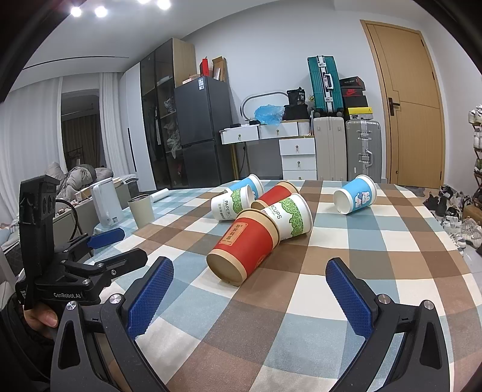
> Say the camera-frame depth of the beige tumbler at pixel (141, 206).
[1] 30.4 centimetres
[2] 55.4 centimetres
[2]
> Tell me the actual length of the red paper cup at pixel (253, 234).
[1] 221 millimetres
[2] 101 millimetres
[2]
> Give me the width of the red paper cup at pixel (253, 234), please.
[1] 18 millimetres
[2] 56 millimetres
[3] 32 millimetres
[2]
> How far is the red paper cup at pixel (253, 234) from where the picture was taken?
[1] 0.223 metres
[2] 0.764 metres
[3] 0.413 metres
[1]
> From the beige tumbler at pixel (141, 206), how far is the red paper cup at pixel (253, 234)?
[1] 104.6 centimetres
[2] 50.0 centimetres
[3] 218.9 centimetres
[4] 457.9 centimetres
[2]
